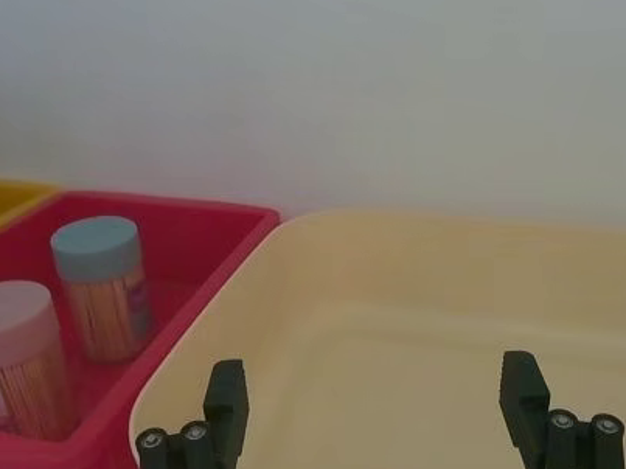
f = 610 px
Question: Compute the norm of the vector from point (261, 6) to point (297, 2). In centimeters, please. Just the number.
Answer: 2.3

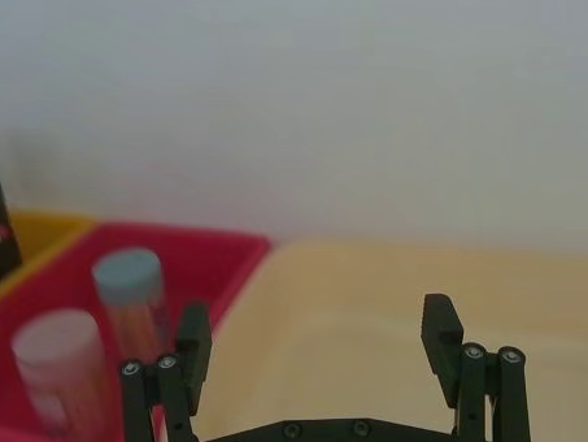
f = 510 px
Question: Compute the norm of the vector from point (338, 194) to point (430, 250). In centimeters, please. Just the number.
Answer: 8.7

